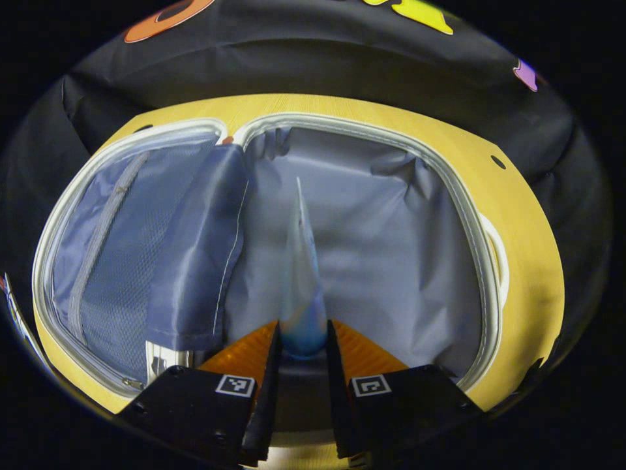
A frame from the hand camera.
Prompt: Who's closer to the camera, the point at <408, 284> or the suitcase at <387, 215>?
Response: the point at <408, 284>

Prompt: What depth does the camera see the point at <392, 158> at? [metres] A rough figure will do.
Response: around 0.20 metres

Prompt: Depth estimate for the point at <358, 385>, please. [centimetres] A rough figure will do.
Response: around 6 centimetres

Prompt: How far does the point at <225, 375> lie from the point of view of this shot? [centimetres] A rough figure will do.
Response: around 6 centimetres

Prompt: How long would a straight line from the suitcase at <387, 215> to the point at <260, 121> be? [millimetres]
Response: around 162 millimetres

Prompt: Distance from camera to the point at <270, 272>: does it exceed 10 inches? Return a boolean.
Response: false

